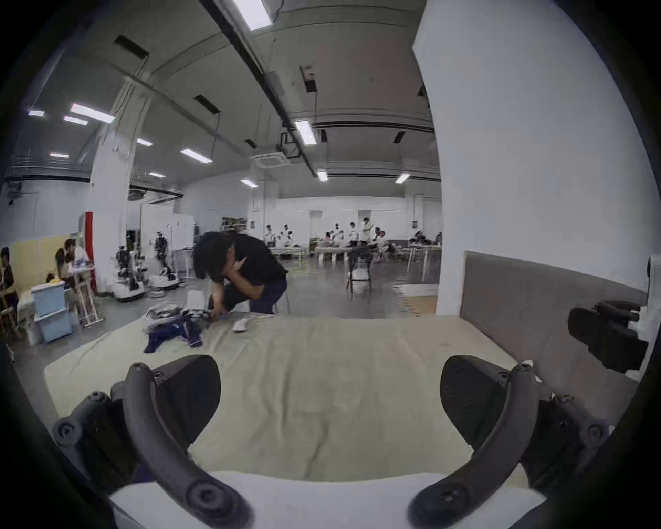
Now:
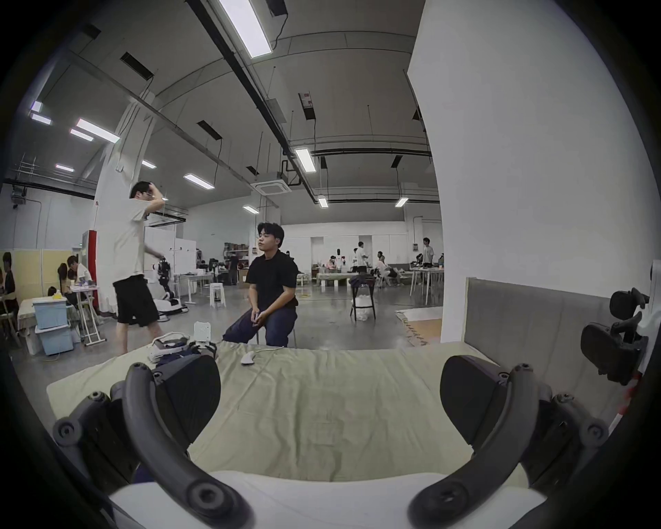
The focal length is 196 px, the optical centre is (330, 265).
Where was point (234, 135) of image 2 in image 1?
[232, 108]
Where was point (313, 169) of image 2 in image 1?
[313, 142]
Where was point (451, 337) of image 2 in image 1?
[447, 310]
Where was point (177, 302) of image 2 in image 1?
[174, 277]
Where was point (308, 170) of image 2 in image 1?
[308, 142]
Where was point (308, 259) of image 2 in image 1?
[307, 233]
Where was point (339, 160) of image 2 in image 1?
[340, 133]
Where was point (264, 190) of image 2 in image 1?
[262, 163]
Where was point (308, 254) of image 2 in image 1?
[306, 228]
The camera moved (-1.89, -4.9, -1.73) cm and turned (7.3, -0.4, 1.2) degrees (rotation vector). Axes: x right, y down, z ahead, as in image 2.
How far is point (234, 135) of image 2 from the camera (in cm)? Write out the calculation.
In image 1: (232, 108)
Lens distortion: too large to triangulate
Depth by eye ≈ 505.7 cm
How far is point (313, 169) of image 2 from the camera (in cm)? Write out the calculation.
In image 1: (313, 142)
Lens distortion: too large to triangulate
Depth by eye ≈ 477.6 cm
